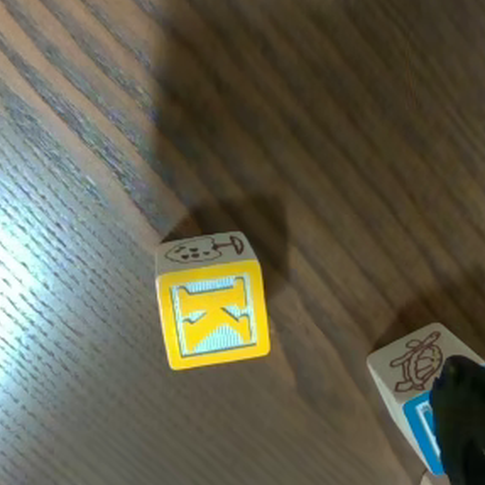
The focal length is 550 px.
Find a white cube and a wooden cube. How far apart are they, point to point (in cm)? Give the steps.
White cube: at (404, 364), depth: about 18.3 cm
Wooden cube: at (210, 284), depth: about 15.4 cm
Gap in the image plane: about 7.3 cm
Depth gap = 18.3 - 15.4 = 2.9 cm
Straight-line distance = sqrt(gap in the image plane^2 + depth gap^2) = sqrt(7.3^2 + 2.9^2) = 7.9 cm
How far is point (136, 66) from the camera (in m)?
0.17
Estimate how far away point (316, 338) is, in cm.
19.3
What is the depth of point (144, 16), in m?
0.17
